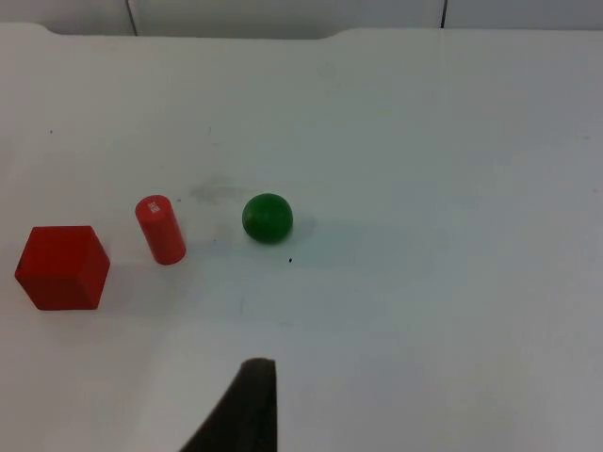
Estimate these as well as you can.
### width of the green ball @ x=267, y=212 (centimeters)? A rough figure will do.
About 4 cm.

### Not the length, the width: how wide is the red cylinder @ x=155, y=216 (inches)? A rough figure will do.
About 1 in.

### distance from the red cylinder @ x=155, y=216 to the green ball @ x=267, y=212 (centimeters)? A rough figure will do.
About 9 cm.

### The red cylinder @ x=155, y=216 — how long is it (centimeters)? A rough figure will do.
About 6 cm.

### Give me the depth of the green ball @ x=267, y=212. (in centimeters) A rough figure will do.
About 49 cm.

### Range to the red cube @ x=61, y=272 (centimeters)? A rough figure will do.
About 44 cm.

